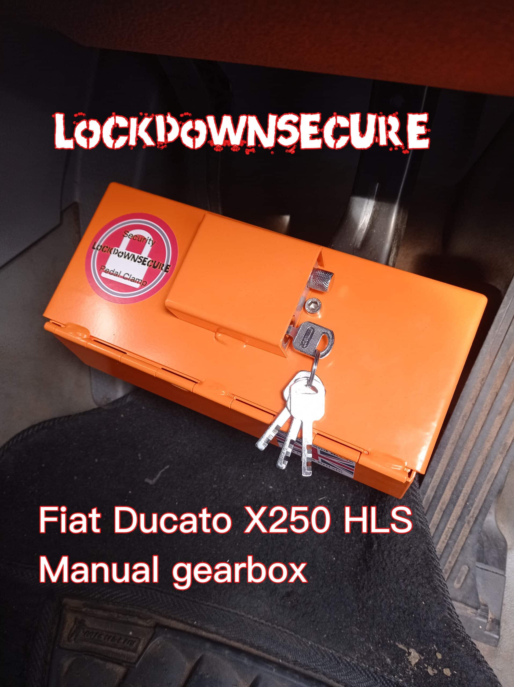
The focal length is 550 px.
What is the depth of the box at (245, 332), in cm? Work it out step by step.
Edges: (76, 246), (453, 398)
True size ≈ 34.0 cm
Size in pixels = √((453 − 76)² + (398 − 246)²) = 406 px
Distance = focal length × true size / size in pixels = 550 × 34.0 / 406 = 46.1 cm
